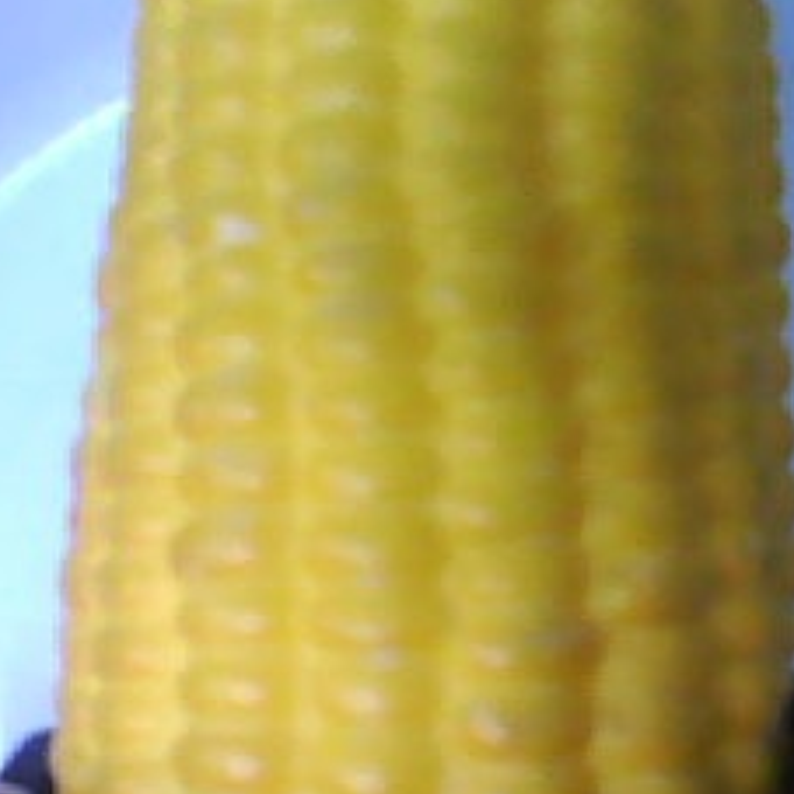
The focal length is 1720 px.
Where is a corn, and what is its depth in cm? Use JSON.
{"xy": [431, 585], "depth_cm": 8.6}
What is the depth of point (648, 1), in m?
0.10
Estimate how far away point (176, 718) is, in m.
0.09
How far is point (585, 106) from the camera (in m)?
0.09
